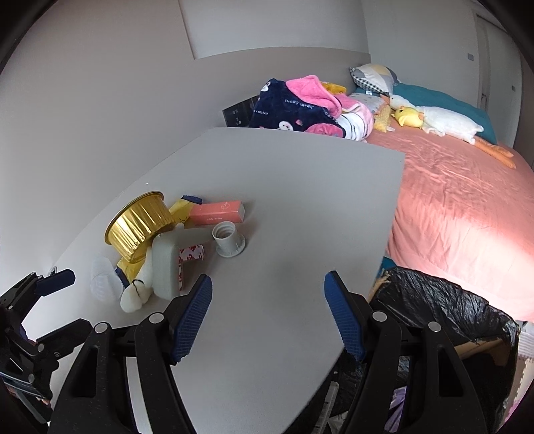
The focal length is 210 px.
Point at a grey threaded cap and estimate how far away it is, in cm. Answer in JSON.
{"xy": [229, 242], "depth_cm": 19.4}
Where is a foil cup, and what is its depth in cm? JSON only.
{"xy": [140, 227], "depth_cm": 15.4}
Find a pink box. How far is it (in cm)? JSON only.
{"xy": [220, 212], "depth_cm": 23.0}
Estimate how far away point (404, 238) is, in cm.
68.0
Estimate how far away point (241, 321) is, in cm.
15.6
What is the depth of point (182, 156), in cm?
42.9
